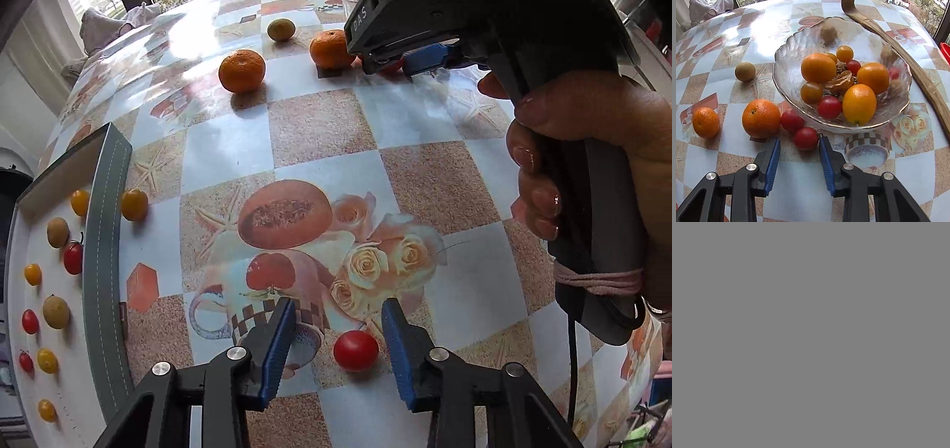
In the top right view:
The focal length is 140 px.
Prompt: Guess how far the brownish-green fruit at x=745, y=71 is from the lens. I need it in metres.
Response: 0.151 metres.

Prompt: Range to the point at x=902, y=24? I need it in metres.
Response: 0.209 metres.

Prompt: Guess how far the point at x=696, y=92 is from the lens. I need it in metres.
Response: 0.167 metres.

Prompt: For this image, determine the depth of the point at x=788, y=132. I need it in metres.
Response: 0.137 metres.

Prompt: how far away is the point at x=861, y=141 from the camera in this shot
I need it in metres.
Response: 0.129 metres.

